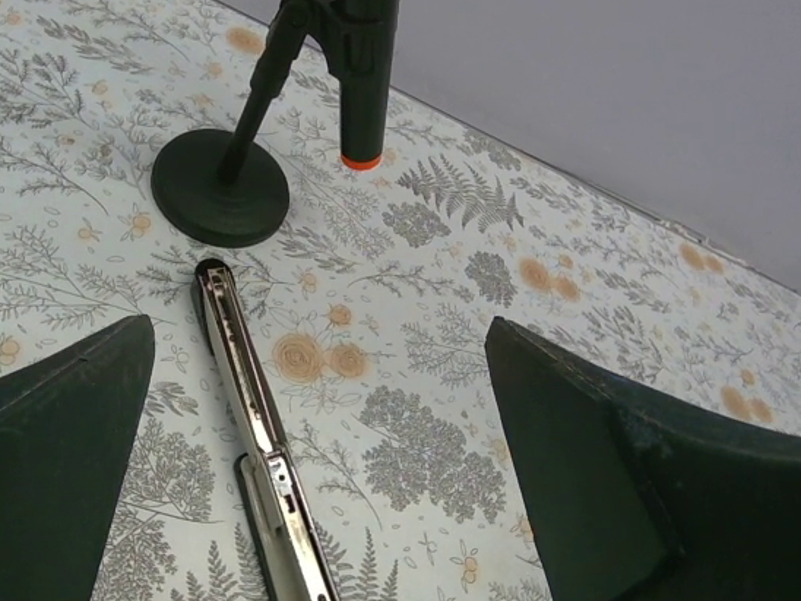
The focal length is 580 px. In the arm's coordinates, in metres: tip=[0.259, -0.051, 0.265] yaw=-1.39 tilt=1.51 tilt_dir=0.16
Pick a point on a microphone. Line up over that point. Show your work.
Microphone: pixel (218, 184)
Spot straight below the gripper: (147, 522)
Gap right in the image ≈ 0.006 m
Gap up in the image ≈ 0.249 m
Image right, in the arm's axes = (cos(yaw), sin(yaw)) = (cos(-1.39), sin(-1.39)) = (0.180, -0.984)
Image up, in the arm's axes = (-sin(yaw), cos(yaw)) = (0.984, 0.180)
Move = gap right × image right + gap up × image up = 0.006 × (0.180, -0.984) + 0.249 × (0.984, 0.180) = (0.246, 0.039) m
New position = tip + move = (0.259, -0.051) + (0.246, 0.039) = (0.505, -0.012) m
Distance to move = √(0.246² + 0.039²) = 0.249 m
Lined up before the move (within 0.02 m)? 0.249 ≥ 0.02, so no
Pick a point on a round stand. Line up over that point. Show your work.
Round stand: pixel (241, 214)
Spot straight below the gripper: (147, 522)
Gap right in the image ≈ 0.029 m
Gap up in the image ≈ 0.229 m
Image right, in the arm's axes = (cos(yaw), sin(yaw)) = (cos(-1.39), sin(-1.39)) = (0.180, -0.984)
Image up, in the arm's axes = (-sin(yaw), cos(yaw)) = (0.984, 0.180)
Move = gap right × image right + gap up × image up = 0.029 × (0.180, -0.984) + 0.229 × (0.984, 0.180) = (0.231, 0.013) m
New position = tip + move = (0.259, -0.051) + (0.231, 0.013) = (0.490, -0.038) m
Distance to move = √(0.231² + 0.013²) = 0.231 m
Lined up before the move (within 0.02 m)? 0.231 ≥ 0.02, so no
